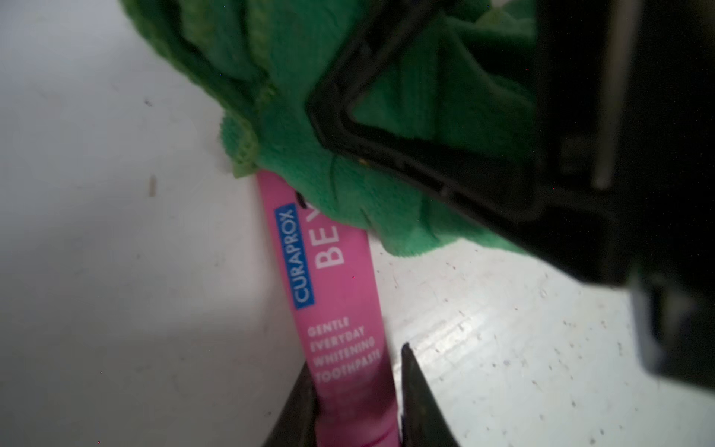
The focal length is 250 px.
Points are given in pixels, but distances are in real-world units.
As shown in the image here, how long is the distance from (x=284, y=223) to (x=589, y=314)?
14.5 centimetres

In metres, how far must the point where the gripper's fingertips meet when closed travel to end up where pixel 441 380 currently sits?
0.037

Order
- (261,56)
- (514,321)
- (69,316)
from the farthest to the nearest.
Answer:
(514,321) > (69,316) > (261,56)

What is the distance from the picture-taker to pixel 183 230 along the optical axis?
3.63 inches

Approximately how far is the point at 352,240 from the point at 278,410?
64 mm

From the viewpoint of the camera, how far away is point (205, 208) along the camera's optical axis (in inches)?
3.72

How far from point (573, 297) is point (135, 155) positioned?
7.65 inches

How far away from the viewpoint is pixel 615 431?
0.370 feet

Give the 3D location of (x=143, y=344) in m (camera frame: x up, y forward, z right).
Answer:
(-0.040, 0.086, -0.073)

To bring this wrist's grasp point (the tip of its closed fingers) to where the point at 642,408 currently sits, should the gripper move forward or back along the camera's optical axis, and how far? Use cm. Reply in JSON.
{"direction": "forward", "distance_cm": 2.2}

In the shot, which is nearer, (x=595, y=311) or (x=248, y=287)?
(x=248, y=287)

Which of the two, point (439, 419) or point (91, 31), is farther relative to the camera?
point (91, 31)

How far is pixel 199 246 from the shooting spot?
93 mm

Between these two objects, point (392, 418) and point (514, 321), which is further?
point (514, 321)

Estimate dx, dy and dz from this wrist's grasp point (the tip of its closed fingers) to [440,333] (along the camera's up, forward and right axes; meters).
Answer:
(0.006, 0.009, 0.035)

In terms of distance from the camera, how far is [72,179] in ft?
0.288

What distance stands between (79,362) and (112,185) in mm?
56

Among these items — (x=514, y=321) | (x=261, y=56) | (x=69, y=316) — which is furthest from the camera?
(x=514, y=321)

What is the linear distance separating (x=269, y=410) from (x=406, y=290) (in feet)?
0.216

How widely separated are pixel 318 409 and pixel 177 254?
0.071 meters

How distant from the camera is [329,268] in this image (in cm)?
8.6

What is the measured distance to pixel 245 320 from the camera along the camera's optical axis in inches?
3.64

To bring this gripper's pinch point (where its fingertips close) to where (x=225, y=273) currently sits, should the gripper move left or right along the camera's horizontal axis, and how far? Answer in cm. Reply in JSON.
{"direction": "left", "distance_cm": 4.9}

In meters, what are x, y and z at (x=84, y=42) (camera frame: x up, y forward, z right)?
(0.063, 0.094, -0.103)

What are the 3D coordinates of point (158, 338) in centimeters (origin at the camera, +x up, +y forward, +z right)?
(-3.9, 8.7, -6.9)

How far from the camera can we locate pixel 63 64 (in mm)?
92

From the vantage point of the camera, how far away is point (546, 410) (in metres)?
0.108
